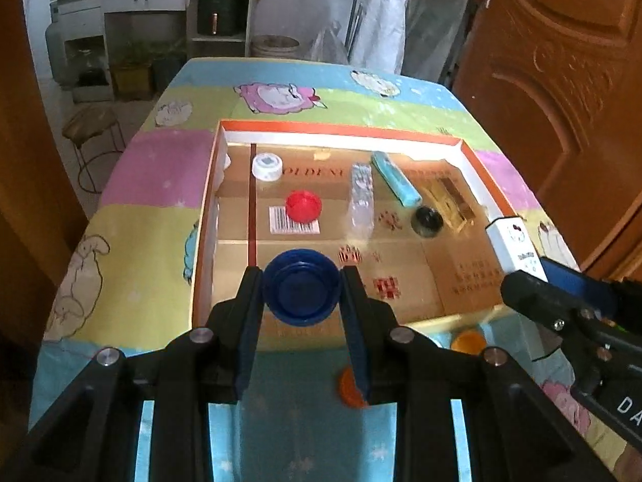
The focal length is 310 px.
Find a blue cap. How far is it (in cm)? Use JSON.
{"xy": [302, 280], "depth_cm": 12.0}
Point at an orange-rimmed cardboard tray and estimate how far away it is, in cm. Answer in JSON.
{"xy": [441, 283], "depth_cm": 23.9}
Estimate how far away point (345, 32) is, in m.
1.84
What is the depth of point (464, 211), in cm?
27.9
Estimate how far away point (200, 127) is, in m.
0.36
